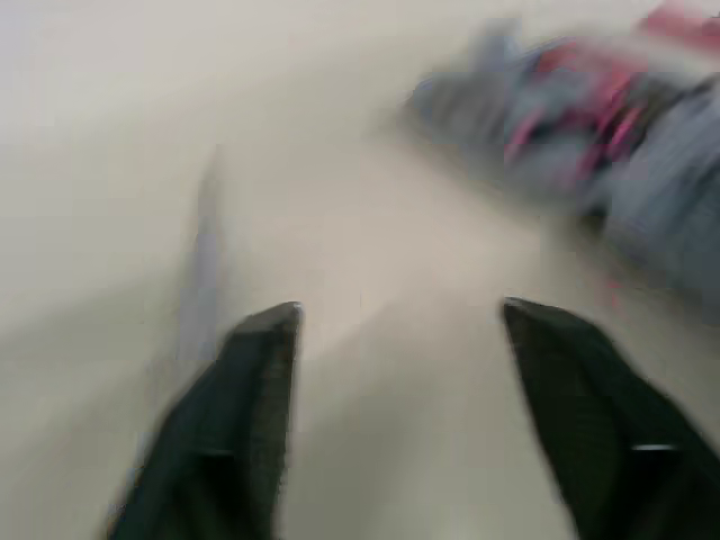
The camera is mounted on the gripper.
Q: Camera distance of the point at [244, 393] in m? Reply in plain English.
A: It's about 0.063 m away.
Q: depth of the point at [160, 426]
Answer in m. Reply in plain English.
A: I'd estimate 0.062 m.
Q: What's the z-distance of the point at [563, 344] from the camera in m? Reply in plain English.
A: 0.075 m, roughly.
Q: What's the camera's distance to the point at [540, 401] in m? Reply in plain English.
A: Roughly 0.083 m from the viewpoint.
